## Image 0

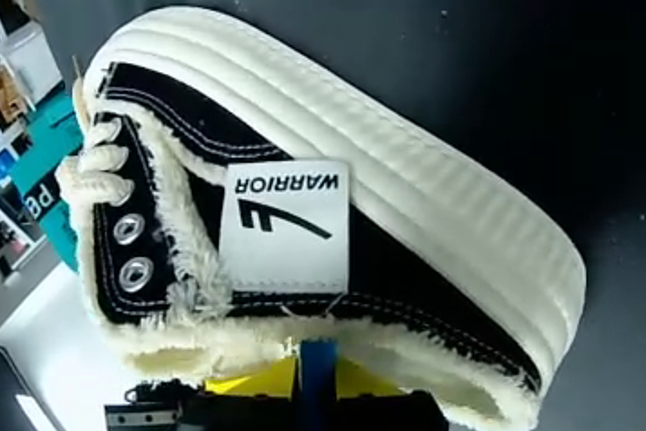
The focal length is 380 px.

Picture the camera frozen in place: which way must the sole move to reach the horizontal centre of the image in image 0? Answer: left
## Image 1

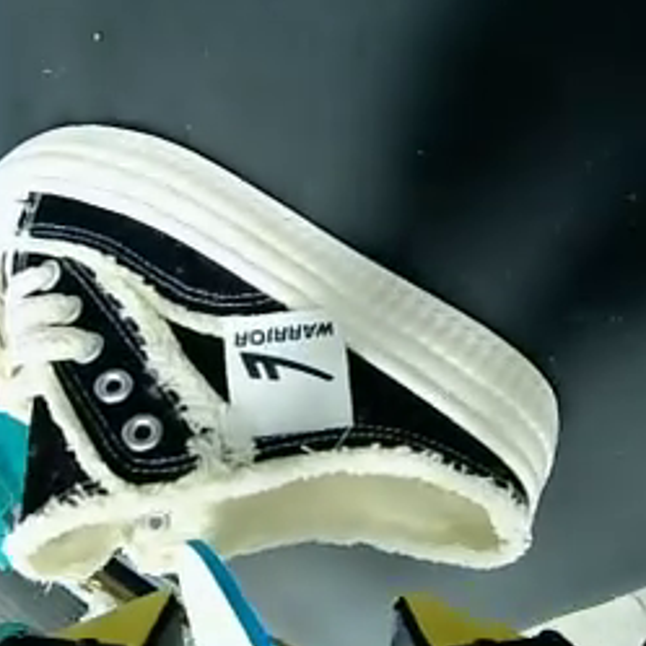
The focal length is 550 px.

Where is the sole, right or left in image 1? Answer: left
